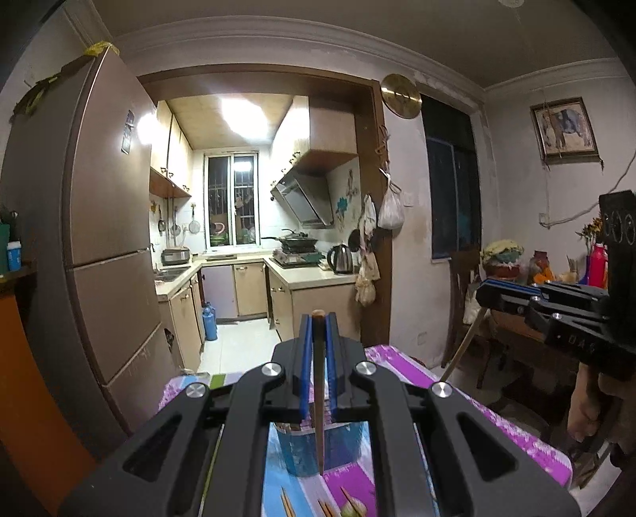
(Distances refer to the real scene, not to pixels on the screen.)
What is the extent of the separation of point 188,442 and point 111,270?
32.04 inches

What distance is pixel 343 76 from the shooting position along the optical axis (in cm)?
117.5

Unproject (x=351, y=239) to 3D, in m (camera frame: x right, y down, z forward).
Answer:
(0.201, -0.148, 1.491)

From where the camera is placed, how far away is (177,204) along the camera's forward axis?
2.762 meters

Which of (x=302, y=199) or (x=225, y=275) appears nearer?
(x=302, y=199)

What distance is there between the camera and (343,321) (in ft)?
5.575

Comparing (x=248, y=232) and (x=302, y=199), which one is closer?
(x=302, y=199)

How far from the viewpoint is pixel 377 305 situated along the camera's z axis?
1.561 meters

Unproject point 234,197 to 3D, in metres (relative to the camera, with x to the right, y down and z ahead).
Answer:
(-1.175, -0.905, 3.162)

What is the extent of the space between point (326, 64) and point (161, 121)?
4.304ft

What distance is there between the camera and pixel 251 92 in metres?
1.247

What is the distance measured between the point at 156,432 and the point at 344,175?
2.002 metres

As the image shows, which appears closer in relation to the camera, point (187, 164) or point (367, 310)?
point (367, 310)

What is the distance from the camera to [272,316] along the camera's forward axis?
279.4 cm

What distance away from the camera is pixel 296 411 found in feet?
0.212

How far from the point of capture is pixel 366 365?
0.257ft

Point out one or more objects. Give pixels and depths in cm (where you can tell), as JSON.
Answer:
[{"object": "blue utensil holder", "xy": [306, 450], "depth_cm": 29.9}, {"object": "wooden chopstick", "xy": [319, 418]}, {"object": "striped floral cloth", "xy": [496, 421]}, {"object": "chair", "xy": [461, 302], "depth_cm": 161.8}, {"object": "cluttered side table", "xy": [516, 278]}]

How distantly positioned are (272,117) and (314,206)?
3.602 ft
